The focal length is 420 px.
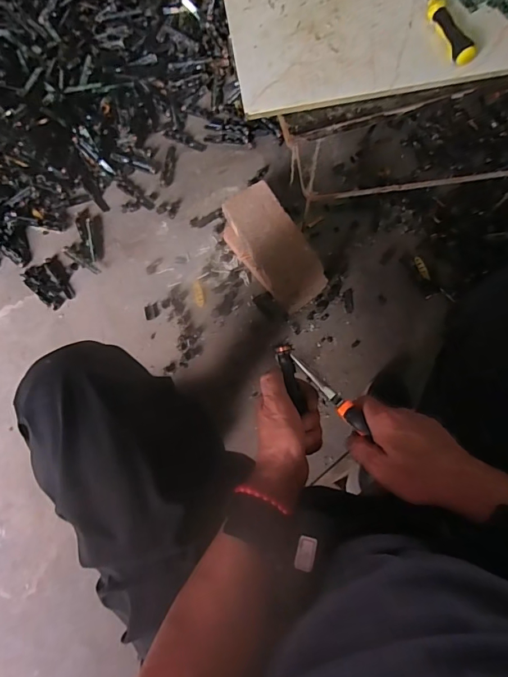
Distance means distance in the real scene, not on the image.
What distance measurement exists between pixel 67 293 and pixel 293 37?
2.055ft

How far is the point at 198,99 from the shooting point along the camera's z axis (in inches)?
36.92

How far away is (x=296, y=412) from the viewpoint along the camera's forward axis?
0.394 meters

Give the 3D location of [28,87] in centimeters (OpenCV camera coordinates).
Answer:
(-46.3, -51.6, 86.3)

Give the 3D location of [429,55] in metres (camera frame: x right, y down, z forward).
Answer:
(0.186, -0.300, 0.445)

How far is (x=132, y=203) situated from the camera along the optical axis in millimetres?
894

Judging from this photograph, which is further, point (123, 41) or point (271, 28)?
point (123, 41)

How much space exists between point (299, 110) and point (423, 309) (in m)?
0.501

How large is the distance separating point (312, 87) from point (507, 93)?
2.230 feet

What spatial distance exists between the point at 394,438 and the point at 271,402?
11.0 cm

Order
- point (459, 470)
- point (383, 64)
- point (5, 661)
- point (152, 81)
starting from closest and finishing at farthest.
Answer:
point (459, 470), point (383, 64), point (5, 661), point (152, 81)

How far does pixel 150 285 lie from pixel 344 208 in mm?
435

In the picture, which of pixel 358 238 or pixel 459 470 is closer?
pixel 459 470

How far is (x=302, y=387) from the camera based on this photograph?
420 millimetres

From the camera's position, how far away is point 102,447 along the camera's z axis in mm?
341

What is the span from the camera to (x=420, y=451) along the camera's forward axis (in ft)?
1.123

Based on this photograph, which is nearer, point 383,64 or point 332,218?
point 383,64

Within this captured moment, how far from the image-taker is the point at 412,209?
862mm

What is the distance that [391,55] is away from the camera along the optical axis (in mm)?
450

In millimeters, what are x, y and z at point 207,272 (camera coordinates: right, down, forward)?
(-96, -135, 857)

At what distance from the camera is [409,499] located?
1.107 feet

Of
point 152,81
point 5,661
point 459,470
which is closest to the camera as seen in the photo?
point 459,470

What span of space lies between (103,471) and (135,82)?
0.886 meters
